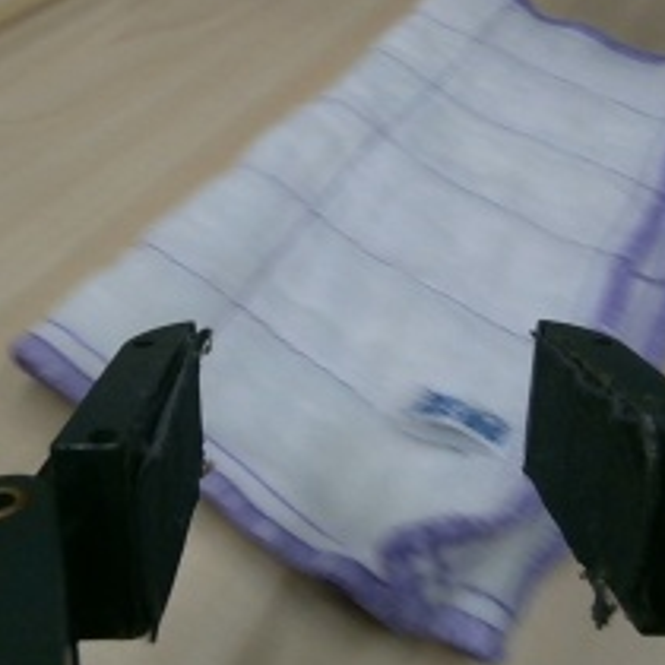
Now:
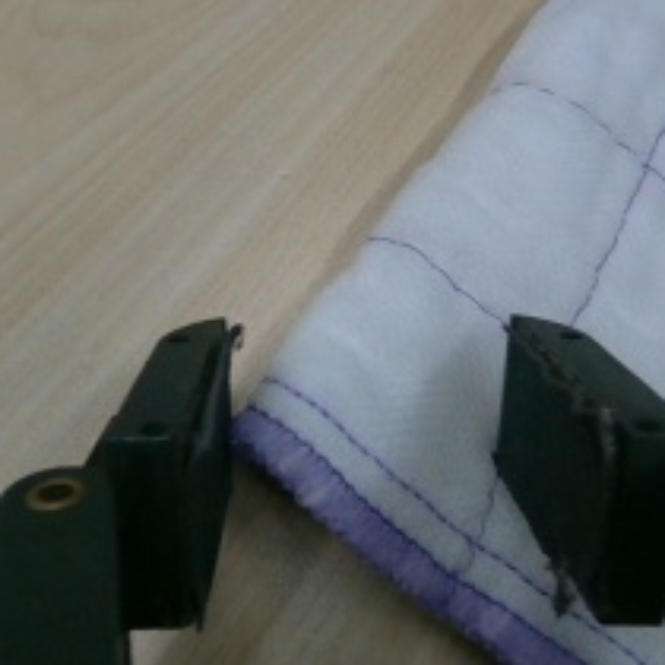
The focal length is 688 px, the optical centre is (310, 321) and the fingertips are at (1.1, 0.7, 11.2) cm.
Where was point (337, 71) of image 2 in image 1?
[142, 167]
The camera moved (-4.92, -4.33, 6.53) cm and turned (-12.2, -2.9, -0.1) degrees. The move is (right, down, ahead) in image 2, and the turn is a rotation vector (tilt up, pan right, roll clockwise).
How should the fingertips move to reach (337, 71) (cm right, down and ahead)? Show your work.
Match in image 1: (142, 167)
Lens distortion: small
With the camera's turn undone = (142, 167) rotated by (12.2, 2.9, 0.1) degrees = (168, 5)
Shift in x = 168 - 337 = -169 px
Pixels from centre = 168 - 310 = -142 px
Depth = (focal length * move right - pixels from centre * move ahead) / shift = (688 * (-4.92) - (-142) * 6.53) / (-169) = (-3384.96 - (-927.26)) / (-169) = -2457.7 / (-169) = 14.5 cm
Right of the camera = (x - centre x) * depth / focal length = (337 - 310) * 14.5 / 688 = 0.6 cm
Down from the camera = (y - centre y) * depth / focal length = (71 - 321) * 14.5 / 688 = -5.3 cm
Offset = (right, down, depth) - fingertips = (0.6, -5.3, 14.5) - (1.1, 0.7, 11.2) = (-0.5, -6.0, 3.3) cm
Between the fingers? no
